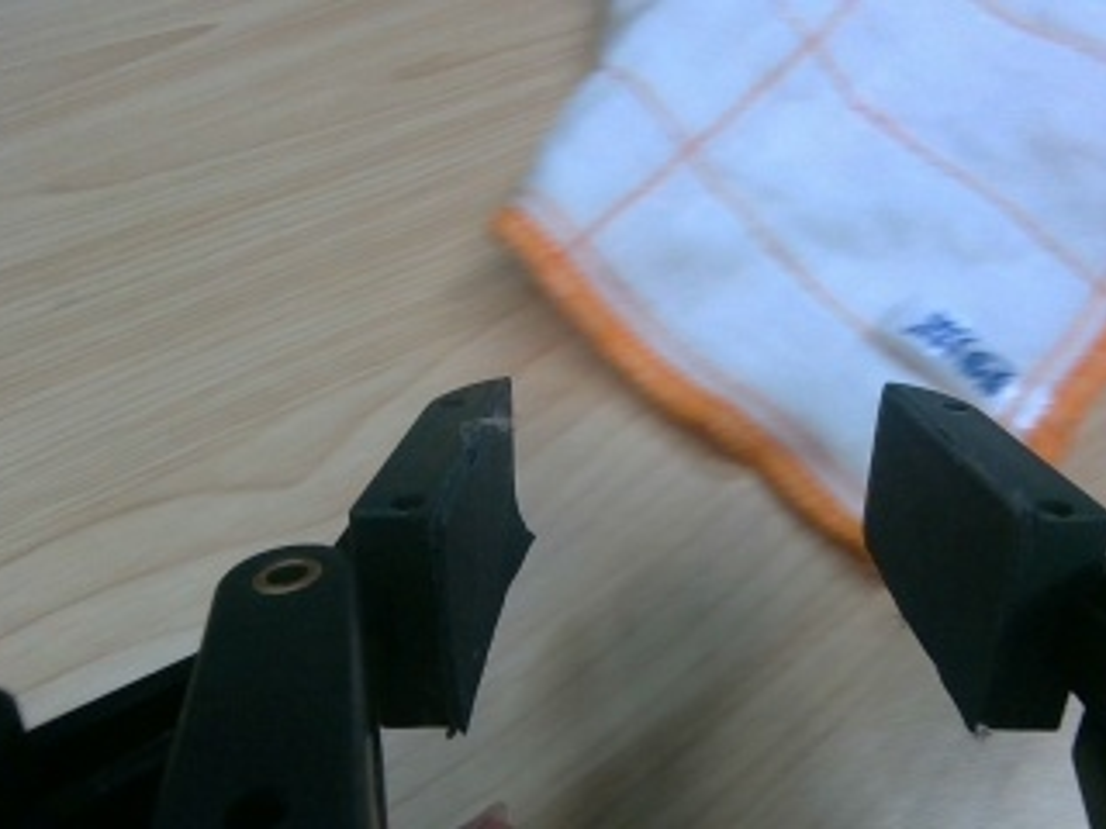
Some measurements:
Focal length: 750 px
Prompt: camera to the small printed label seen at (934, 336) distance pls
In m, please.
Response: around 0.154 m

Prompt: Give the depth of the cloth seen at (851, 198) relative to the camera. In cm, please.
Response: around 16.3 cm

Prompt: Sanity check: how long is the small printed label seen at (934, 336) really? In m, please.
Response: around 0.027 m

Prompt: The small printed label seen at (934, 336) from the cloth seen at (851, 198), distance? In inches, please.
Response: around 1.4 in

